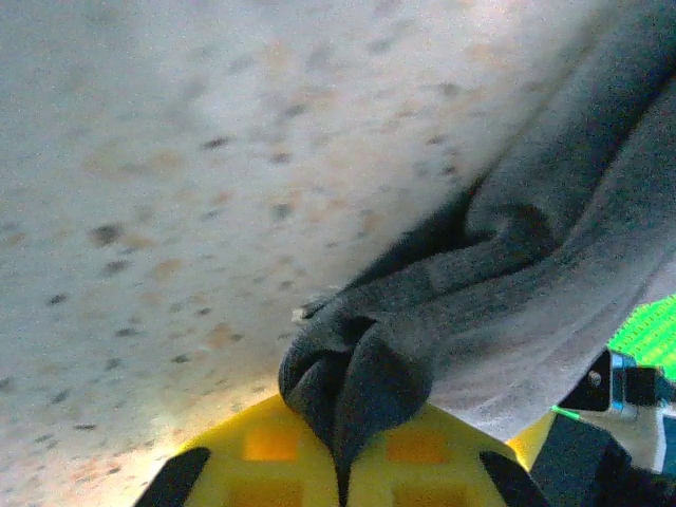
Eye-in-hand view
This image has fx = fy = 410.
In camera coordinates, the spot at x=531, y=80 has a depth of 6 cm.
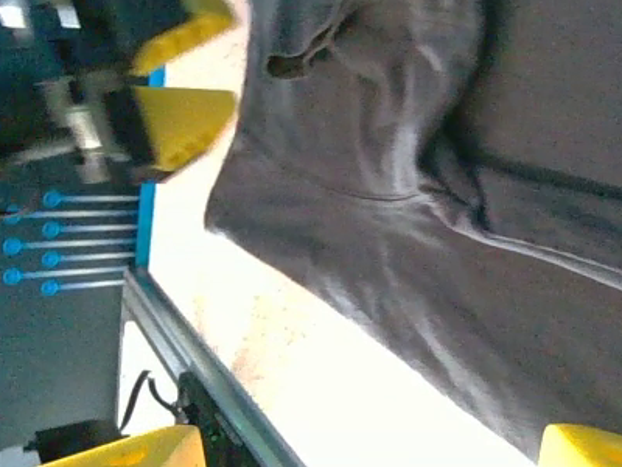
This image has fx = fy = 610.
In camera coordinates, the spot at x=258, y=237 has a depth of 45 cm.
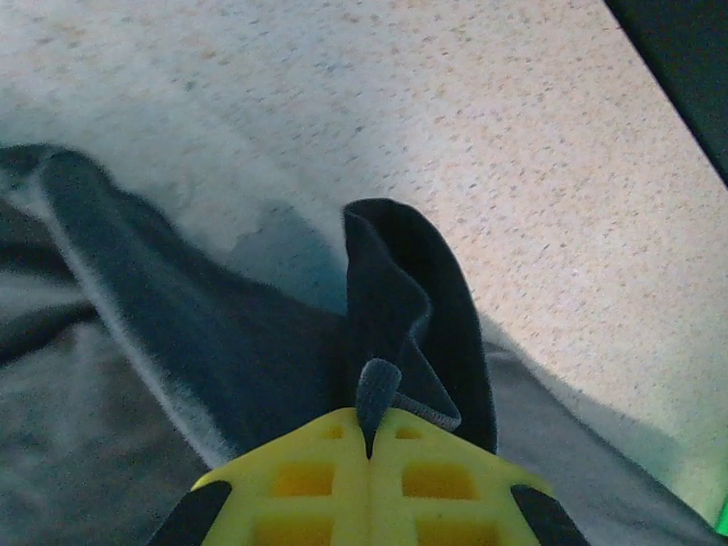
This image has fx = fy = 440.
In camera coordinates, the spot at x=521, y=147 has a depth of 32 cm.
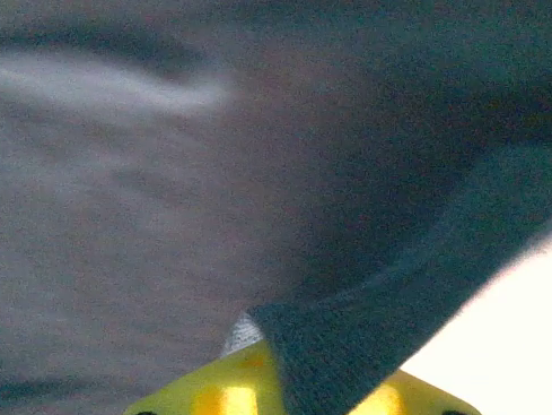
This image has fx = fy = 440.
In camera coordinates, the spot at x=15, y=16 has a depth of 26 cm.
